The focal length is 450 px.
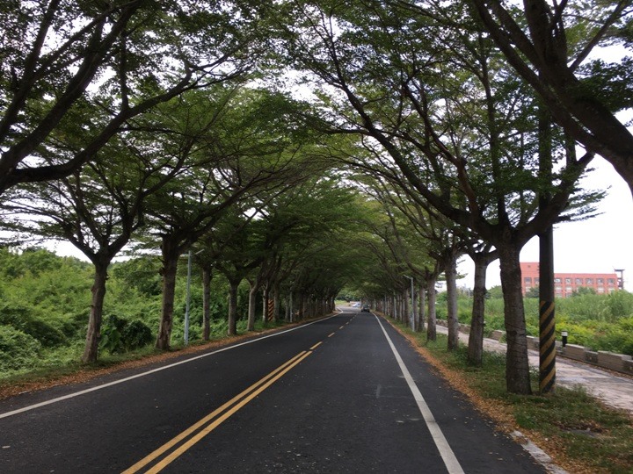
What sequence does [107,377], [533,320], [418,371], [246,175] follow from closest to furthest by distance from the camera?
[107,377] → [418,371] → [246,175] → [533,320]

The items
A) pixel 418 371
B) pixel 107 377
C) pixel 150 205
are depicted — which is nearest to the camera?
pixel 107 377

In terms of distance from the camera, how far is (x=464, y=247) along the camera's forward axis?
16.1 metres

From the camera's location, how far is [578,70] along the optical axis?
8.36 metres

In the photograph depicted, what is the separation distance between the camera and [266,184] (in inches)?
744

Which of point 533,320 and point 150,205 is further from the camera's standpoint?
point 533,320

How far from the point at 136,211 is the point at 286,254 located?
18.0 metres

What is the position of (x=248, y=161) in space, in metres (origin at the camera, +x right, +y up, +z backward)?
(-2.74, 3.06, -17.95)

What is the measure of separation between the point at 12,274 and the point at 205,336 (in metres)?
24.9

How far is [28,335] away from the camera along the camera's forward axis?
23484mm

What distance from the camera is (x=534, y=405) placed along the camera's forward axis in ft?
26.6

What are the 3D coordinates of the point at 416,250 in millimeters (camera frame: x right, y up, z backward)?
(6064, -828, -27125)

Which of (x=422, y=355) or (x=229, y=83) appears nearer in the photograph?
(x=229, y=83)

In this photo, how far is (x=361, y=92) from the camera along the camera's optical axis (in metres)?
12.0

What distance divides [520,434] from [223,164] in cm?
1459

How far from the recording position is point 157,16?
9516 millimetres

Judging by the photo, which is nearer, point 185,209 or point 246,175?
point 185,209

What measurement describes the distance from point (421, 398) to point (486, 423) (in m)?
1.91

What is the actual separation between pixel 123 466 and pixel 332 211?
693 inches

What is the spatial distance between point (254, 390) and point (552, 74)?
7434 mm

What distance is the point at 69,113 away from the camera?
1046 centimetres

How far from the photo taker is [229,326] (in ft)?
83.6

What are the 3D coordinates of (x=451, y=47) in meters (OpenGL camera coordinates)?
(2.85, 4.00, -9.43)
